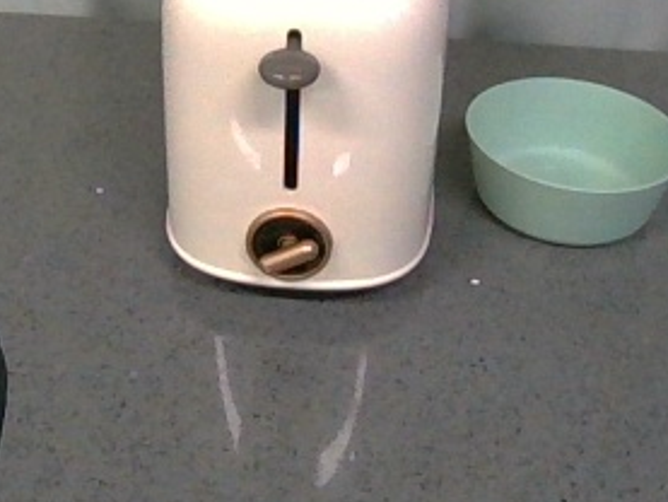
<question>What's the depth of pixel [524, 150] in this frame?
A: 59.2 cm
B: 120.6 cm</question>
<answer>A: 59.2 cm</answer>
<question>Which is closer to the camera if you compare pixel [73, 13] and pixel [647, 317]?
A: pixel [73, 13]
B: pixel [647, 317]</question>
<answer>B: pixel [647, 317]</answer>
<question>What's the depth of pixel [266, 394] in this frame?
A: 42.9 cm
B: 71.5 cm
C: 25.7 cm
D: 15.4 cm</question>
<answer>A: 42.9 cm</answer>
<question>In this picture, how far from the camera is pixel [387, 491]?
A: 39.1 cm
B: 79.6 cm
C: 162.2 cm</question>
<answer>A: 39.1 cm</answer>
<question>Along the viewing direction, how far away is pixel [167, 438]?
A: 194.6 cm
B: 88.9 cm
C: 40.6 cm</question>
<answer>C: 40.6 cm</answer>
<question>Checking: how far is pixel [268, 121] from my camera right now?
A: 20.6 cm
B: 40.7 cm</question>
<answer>B: 40.7 cm</answer>
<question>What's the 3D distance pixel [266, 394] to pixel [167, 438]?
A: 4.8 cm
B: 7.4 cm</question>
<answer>A: 4.8 cm</answer>
